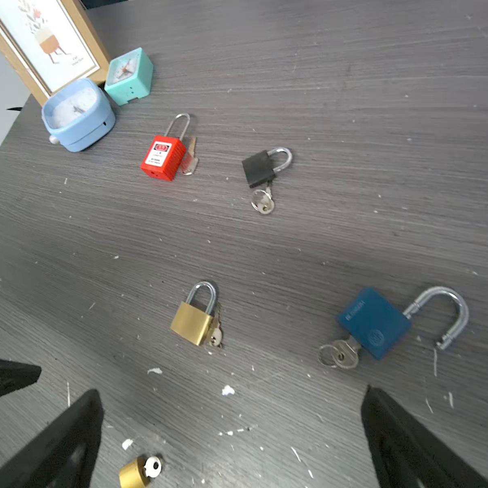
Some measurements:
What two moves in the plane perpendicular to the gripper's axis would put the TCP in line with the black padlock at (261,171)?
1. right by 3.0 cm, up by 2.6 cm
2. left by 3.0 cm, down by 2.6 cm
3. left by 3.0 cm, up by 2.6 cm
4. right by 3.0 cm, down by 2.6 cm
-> 1.
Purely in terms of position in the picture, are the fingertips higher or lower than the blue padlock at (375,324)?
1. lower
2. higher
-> 1.
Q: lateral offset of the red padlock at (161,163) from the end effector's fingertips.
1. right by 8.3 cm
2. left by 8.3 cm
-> 2.
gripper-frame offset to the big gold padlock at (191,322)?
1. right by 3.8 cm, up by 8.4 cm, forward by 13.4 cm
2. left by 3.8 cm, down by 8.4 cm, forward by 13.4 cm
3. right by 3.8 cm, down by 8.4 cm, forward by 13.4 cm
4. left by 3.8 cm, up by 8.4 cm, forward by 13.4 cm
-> 2.
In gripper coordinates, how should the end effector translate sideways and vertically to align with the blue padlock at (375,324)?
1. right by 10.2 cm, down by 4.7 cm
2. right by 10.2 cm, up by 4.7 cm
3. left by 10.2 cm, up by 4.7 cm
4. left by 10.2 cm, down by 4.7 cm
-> 1.
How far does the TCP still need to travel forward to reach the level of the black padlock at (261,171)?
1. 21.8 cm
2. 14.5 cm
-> 1.
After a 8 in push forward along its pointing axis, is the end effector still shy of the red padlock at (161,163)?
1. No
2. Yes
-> 2.
